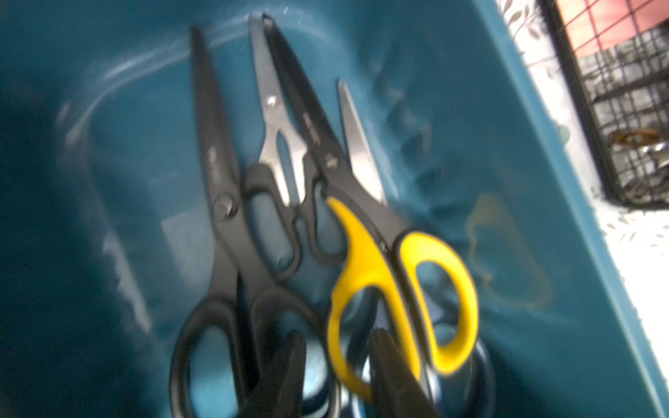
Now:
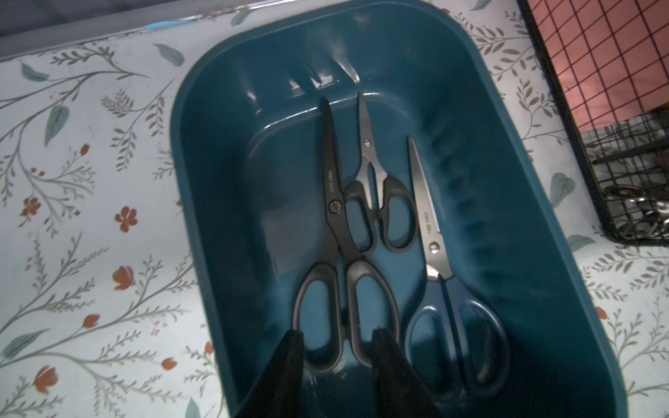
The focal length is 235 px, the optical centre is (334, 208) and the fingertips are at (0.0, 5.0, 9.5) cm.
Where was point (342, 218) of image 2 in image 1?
[240, 224]
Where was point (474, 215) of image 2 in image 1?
[441, 193]
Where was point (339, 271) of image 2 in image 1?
[241, 311]
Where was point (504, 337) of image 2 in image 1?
[488, 367]
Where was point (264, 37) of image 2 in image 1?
out of view
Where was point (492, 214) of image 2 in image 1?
[466, 189]
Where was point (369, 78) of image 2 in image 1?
out of view
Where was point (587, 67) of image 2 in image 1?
out of view
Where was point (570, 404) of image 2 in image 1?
out of view
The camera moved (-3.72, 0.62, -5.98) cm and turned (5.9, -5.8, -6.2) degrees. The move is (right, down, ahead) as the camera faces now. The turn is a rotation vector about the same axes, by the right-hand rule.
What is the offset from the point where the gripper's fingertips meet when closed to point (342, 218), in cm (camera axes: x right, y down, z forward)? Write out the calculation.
Match in image 1: (240, 224)
Lens distortion: small
Corrected for the turn = (240, 224) rotated by (-5.9, 5.8, 6.2) degrees = (263, 239)
Parallax in x = 263 − 342 = -79 px
Pixels from centre = 263 − 334 = -71 px
Depth = (focal length × move right − pixels from centre × move ahead) ÷ parallax = (235 × (-3.72) − (-71) × (-5.98)) ÷ (-79) = (-874.2 − 424.58) ÷ (-79) = -1298.78 ÷ (-79) = 16.4 cm
Right of the camera = (x − centre x) × depth ÷ focal length = (342 − 334) × 16.4 ÷ 235 = 0.6 cm
Down from the camera = (y − centre y) × depth ÷ focal length = (218 − 208) × 16.4 ÷ 235 = 0.7 cm
From the fingertips = (right, down, depth) − fingertips = (0.6, 0.7, 16.4) − (0.0, 5.0, 9.5) = (0.6, -4.3, 6.9) cm
Between the fingers? no
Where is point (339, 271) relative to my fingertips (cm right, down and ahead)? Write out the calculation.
Match in image 1: (241, 311)
Lens distortion: small
Corrected for the turn = (241, 311) rotated by (-5.9, 5.8, 6.2) degrees = (252, 327)
Parallax in x = 252 − 339 = -87 px
Pixels from centre = 252 − 334 = -82 px
Depth = (focal length × move right − pixels from centre × move ahead) ÷ parallax = (235 × (-3.72) − (-82) × (-5.98)) ÷ (-87) = (-874.2 − 490.36) ÷ (-87) = -1364.56 ÷ (-87) = 15.7 cm
Right of the camera ≈ 0.4 cm
Down from the camera ≈ 3.9 cm
From the fingertips = (right, down, depth) − fingertips = (0.4, 3.9, 15.7) − (0.0, 5.0, 9.5) = (0.4, -1.1, 6.2) cm
Between the fingers? no
